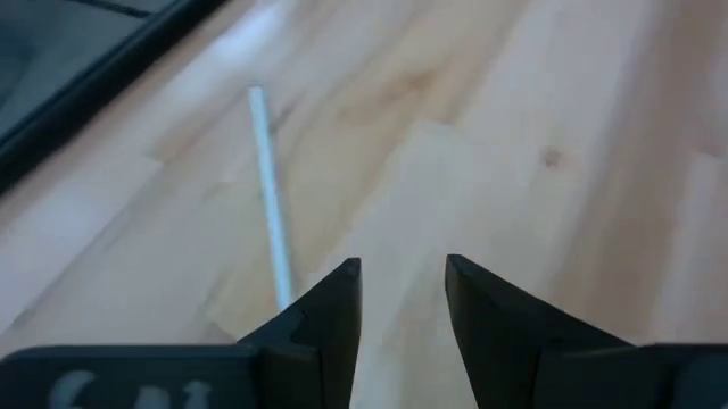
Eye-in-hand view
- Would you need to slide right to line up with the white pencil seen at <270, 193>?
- no
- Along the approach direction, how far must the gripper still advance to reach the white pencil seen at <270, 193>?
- approx. 10.0 centimetres
